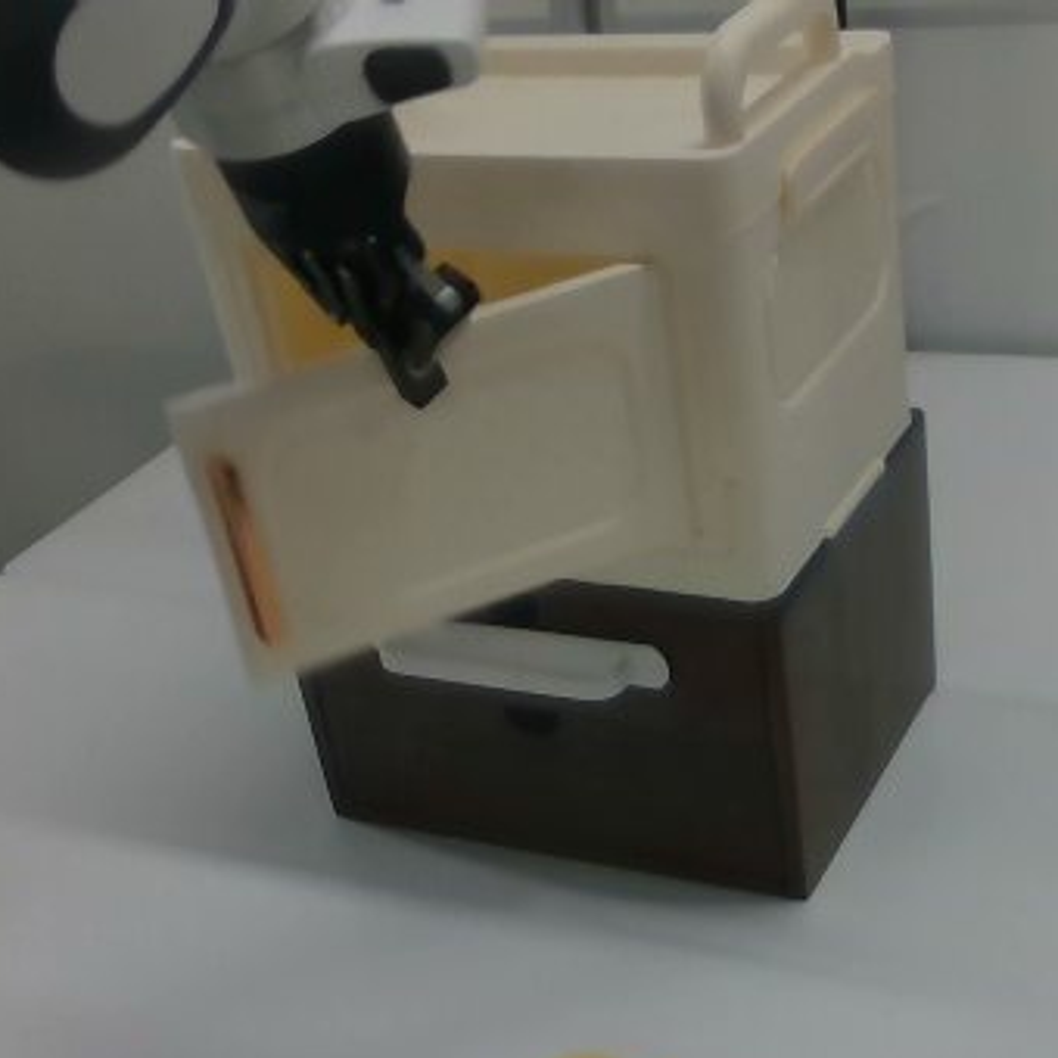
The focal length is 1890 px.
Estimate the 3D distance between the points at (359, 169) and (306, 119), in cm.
4.1
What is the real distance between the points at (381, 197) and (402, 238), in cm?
2.4
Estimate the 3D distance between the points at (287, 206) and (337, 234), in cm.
2.4
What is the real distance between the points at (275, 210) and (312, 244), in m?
0.021
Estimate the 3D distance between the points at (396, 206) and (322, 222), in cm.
3.4
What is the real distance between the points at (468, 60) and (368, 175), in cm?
7.1
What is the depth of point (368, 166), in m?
0.758
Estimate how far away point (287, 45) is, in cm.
69.3
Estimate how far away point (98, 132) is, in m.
0.629
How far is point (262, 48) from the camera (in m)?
0.690
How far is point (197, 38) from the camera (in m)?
0.640
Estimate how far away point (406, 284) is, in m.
0.806
